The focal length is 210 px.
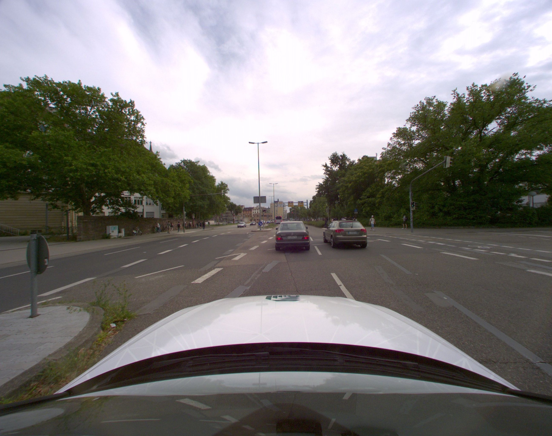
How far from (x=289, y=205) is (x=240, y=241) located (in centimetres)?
5290

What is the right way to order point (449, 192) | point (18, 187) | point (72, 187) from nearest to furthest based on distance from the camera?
1. point (18, 187)
2. point (72, 187)
3. point (449, 192)

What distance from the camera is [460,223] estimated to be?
76.7 feet

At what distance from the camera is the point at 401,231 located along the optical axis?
870 inches

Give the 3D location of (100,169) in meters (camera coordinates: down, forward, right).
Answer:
(-4.19, 18.66, -16.23)

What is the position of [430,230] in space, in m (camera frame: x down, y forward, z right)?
(1.46, 22.93, 16.66)

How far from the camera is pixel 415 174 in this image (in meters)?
30.3

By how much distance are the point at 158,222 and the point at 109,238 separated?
10.7m

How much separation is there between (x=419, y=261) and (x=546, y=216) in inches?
1114

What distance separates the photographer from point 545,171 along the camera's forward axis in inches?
906

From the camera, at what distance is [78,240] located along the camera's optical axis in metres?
18.7

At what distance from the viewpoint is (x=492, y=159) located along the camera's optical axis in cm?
2003

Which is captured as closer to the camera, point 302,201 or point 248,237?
point 248,237

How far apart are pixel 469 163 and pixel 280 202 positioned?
49.4 m

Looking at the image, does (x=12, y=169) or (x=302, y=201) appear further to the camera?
(x=302, y=201)

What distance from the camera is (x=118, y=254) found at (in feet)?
35.3

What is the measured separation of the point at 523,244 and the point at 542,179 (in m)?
20.1

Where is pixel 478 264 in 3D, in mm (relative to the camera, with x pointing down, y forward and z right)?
(1538, 6707, 6460)

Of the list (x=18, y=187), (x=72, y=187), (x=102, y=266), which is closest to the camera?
(x=102, y=266)

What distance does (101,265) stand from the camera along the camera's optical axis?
7798mm

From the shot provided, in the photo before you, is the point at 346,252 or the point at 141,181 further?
the point at 141,181

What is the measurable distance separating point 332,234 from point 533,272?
666 centimetres

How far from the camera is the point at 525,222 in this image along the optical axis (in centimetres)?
2237
